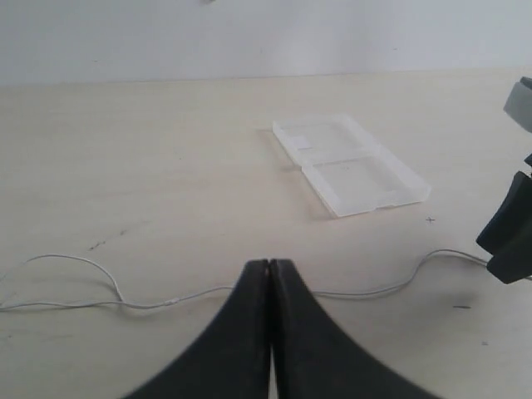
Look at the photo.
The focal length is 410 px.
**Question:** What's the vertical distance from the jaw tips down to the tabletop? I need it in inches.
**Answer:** 7

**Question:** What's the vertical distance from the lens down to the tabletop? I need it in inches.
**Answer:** 10

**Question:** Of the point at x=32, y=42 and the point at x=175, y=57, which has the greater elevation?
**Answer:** point at x=32, y=42

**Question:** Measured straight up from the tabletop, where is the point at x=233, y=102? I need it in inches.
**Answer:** 0

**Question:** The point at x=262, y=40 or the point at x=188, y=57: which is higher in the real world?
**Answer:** point at x=262, y=40

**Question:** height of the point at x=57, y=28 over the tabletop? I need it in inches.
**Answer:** 3

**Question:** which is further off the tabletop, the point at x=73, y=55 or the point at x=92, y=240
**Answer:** point at x=73, y=55

